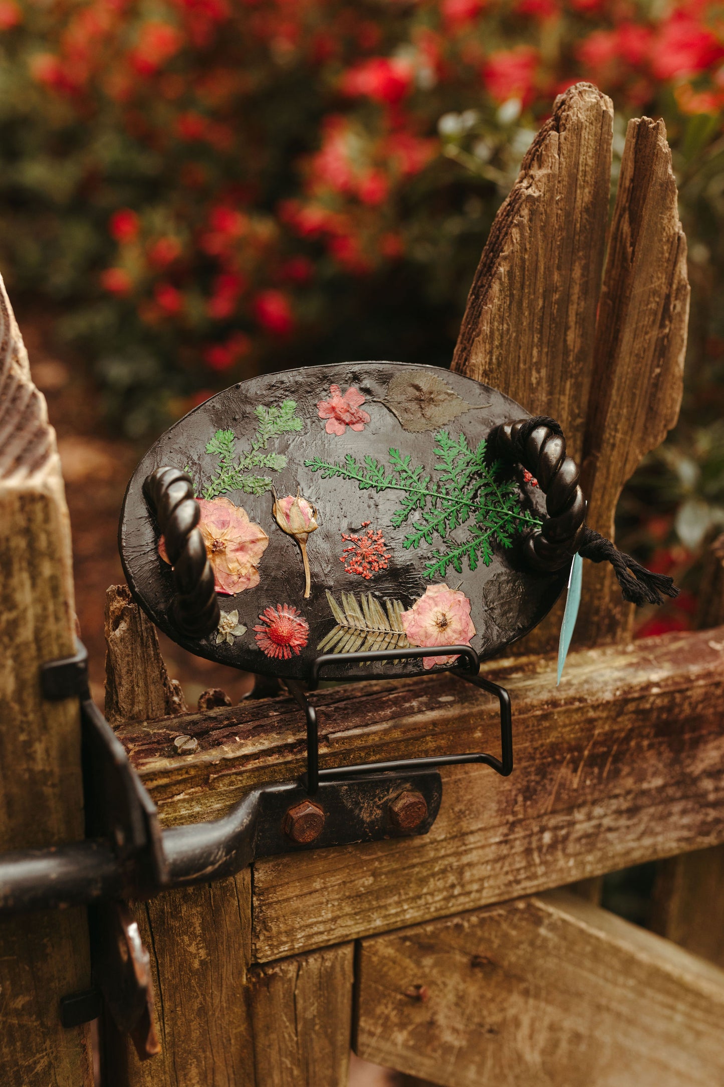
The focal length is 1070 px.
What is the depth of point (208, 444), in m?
0.529
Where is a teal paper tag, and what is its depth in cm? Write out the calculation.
Pixel: (570, 611)
Edge pixels: (557, 685), (576, 551)
Apparent size = sqrt((576 - 557)^2 + (685 - 551)^2) = 135 px
Actual size ≈ 7.0 cm
Depth = focal length * actual size / apparent size = 1070 * 7.0 / 135 = 55.5 cm
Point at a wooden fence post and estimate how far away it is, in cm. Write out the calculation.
Pixel: (544, 279)
Edge pixels: (518, 648), (570, 87)
Apparent size = sqrt((570 - 518)^2 + (648 - 87)^2) = 563 px
Actual size ≈ 31.0 cm
Depth = focal length * actual size / apparent size = 1070 * 31.0 / 563 = 58.9 cm
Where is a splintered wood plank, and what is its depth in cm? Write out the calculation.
Pixel: (632, 352)
Edge pixels: (592, 644), (662, 122)
Apparent size = sqrt((662 - 592)^2 + (644 - 122)^2) = 527 px
Actual size ≈ 30.4 cm
Depth = focal length * actual size / apparent size = 1070 * 30.4 / 527 = 61.7 cm
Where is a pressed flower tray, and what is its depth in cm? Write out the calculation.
Pixel: (364, 515)
Edge pixels: (123, 515), (536, 525)
Apparent size = sqrt((536 - 123)^2 + (525 - 515)^2) = 413 px
Actual size ≈ 21.0 cm
Depth = focal length * actual size / apparent size = 1070 * 21.0 / 413 = 54.4 cm
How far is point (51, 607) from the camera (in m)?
0.434
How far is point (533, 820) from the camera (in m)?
0.638
